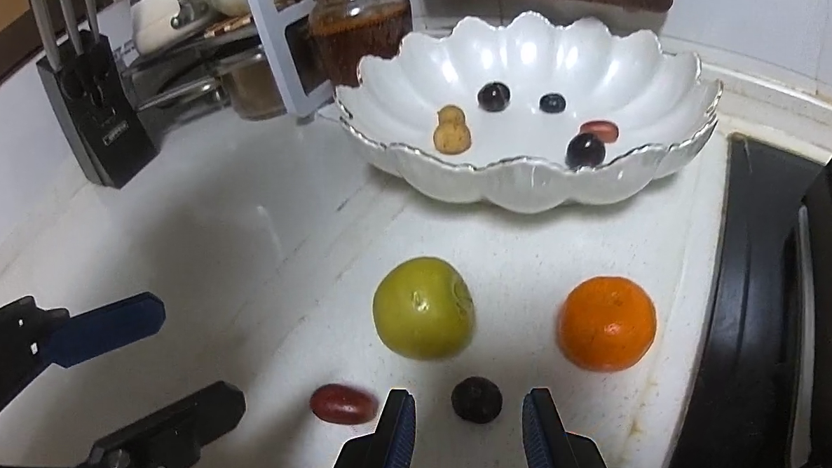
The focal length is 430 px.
If the image were displayed upside down on a monitor, which of the small black round fruit at [475, 398] or the knife block at [109, 142] would a viewer see further down the screen?
[1] the knife block
[2] the small black round fruit
-> 1
Using a camera frame where z increases straight out from the lens, is the z value of the small black round fruit at [475, 398] larger than that of the knife block at [109, 142]?
[1] no
[2] yes
-> 1
Cropping away the upper part of the picture bit by bit, which of the orange fruit at [608, 320] or the small black round fruit at [475, 398] is the last to remain?
[1] the orange fruit
[2] the small black round fruit
-> 2
If a lidar swept both from the same distance, which of the orange fruit at [608, 320] or the small black round fruit at [475, 398] would it hit with more beams?
[1] the small black round fruit
[2] the orange fruit
-> 2
If the gripper is at the image centre, which way, left or right, must it move in the image to get away from the knife block at [109, 142]?
[1] right
[2] left
-> 1
If someone wrote a plus sign in front of their answer for the length of the small black round fruit at [475, 398] minus the length of the orange fruit at [608, 320], did they err?
[1] yes
[2] no
-> 1
